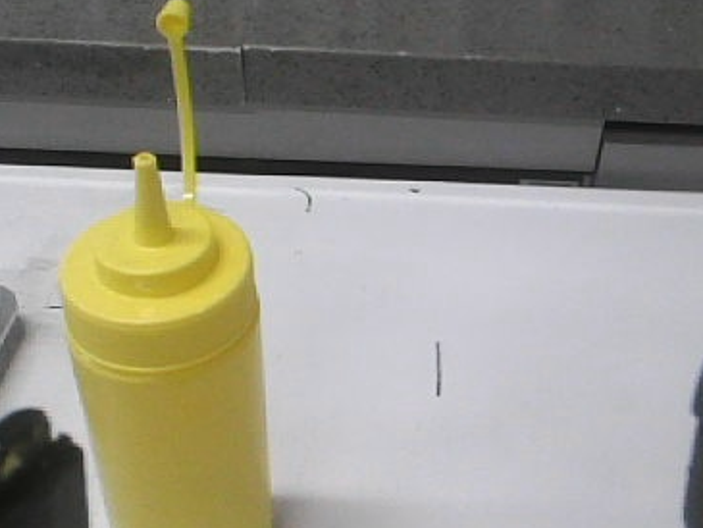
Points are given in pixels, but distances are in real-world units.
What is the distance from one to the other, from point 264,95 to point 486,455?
0.256 metres

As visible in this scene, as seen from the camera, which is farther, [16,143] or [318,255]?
[16,143]

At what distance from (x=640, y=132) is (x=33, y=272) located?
37.4 centimetres

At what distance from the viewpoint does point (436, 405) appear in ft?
1.538

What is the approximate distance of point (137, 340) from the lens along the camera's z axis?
0.282 m

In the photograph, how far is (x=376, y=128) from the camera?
0.596m

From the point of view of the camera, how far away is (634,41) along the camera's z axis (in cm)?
56.7

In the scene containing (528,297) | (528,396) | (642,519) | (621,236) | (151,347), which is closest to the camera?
(151,347)

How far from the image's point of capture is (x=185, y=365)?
29.0 cm

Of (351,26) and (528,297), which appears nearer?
(528,297)

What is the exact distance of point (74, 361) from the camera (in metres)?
0.301

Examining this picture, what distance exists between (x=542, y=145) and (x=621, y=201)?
0.061 meters

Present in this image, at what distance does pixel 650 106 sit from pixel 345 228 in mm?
196

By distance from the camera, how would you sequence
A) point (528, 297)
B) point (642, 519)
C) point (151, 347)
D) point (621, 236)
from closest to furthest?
point (151, 347)
point (642, 519)
point (528, 297)
point (621, 236)

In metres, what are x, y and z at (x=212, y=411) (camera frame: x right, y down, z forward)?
(-0.044, 0.047, 0.307)

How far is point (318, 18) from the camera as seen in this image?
584mm

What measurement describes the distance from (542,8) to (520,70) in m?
0.074

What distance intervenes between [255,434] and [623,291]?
0.274 m

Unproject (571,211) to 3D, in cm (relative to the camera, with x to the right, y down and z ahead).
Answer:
(13.7, -3.3, 59.0)

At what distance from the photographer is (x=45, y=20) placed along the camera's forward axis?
577mm

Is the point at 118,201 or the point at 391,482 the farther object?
the point at 118,201

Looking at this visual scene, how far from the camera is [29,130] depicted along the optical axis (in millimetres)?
606

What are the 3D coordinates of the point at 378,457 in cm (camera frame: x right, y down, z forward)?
(1.3, 8.9, 44.5)
